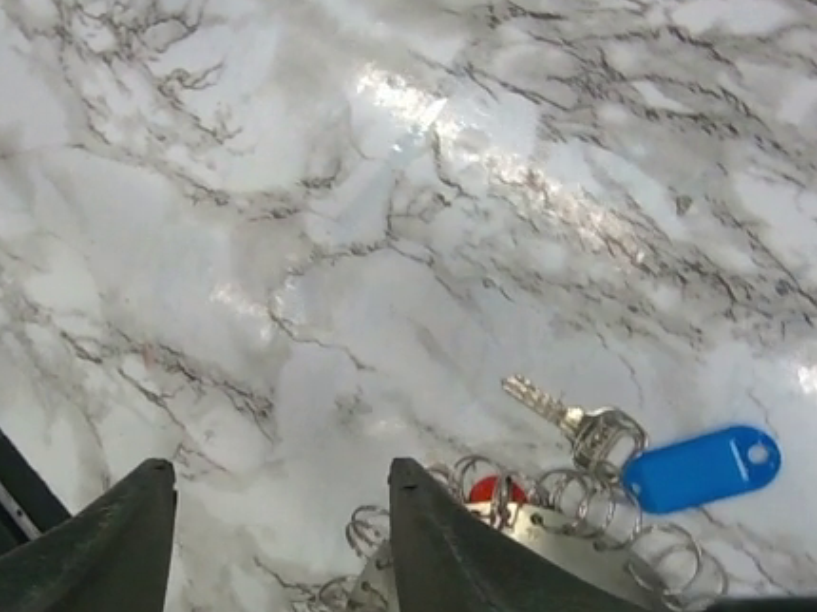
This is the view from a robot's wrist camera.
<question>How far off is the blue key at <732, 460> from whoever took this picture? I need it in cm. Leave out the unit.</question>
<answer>24.4</answer>
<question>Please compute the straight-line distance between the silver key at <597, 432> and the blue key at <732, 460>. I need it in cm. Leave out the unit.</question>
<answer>4.3</answer>
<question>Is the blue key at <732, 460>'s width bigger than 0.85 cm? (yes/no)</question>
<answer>yes</answer>
